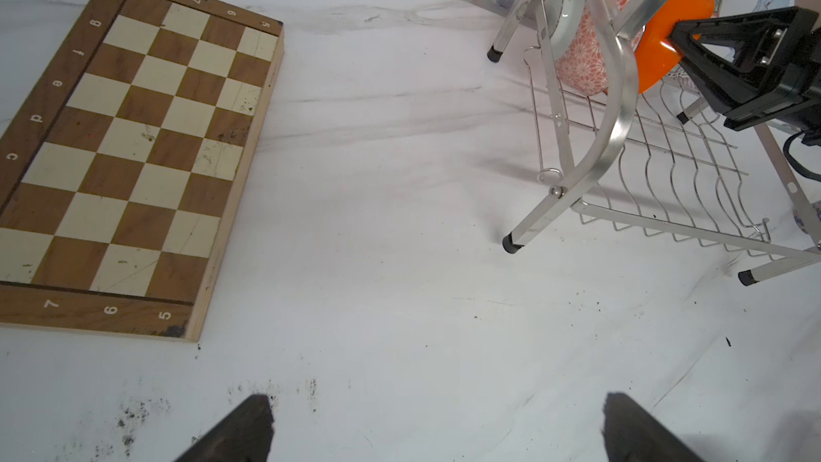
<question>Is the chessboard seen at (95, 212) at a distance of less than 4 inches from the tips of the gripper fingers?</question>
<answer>No.</answer>
